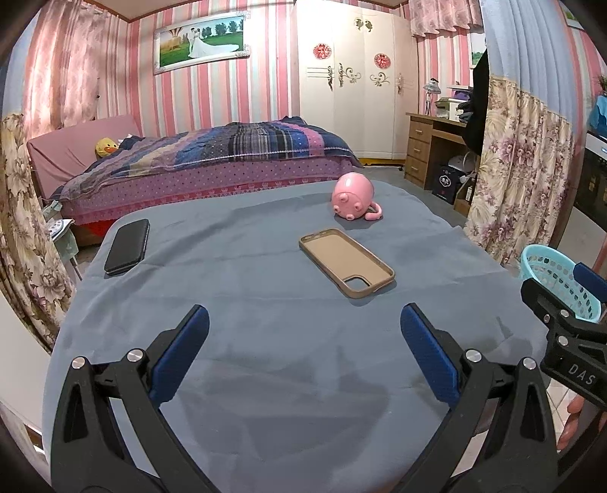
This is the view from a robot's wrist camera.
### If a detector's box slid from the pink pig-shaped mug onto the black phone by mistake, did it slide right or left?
left

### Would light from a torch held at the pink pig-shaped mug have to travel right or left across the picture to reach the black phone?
left

